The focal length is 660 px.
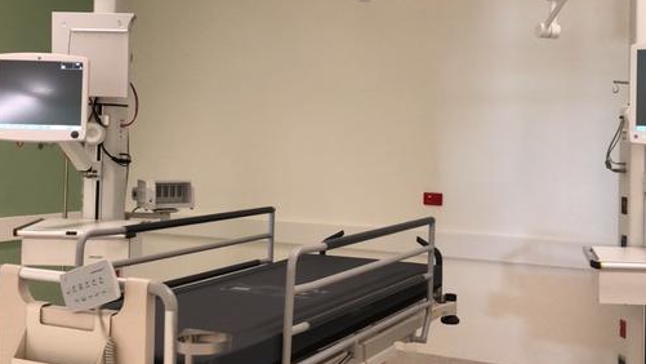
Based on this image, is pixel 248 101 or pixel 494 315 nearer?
pixel 494 315

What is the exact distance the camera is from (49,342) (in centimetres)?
167

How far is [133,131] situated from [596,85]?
327 cm

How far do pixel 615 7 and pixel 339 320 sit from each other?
8.22ft

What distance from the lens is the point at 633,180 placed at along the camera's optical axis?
115 inches

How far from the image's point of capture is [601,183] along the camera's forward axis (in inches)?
141

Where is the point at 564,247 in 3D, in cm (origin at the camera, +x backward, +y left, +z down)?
(-365, -134, 36)

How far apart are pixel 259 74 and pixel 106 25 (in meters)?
1.47

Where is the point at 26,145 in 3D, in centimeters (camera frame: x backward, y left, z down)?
(-450, 197, -25)

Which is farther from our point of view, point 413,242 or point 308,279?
point 413,242

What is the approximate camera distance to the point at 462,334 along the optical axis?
3929 millimetres

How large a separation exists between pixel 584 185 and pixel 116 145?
250 centimetres

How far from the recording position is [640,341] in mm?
2921

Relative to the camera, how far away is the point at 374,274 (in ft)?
9.15

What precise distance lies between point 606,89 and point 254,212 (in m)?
2.06

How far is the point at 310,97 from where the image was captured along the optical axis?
435 cm

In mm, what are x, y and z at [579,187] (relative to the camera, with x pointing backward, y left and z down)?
(-3636, -1429, 33)

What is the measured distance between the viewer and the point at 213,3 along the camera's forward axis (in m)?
4.68

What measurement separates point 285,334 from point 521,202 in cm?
235

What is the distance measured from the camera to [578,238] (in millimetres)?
3640

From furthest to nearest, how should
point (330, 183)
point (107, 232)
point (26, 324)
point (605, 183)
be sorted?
point (330, 183), point (605, 183), point (107, 232), point (26, 324)

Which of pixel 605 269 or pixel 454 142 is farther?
pixel 454 142

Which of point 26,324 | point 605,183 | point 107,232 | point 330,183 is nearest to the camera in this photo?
point 26,324
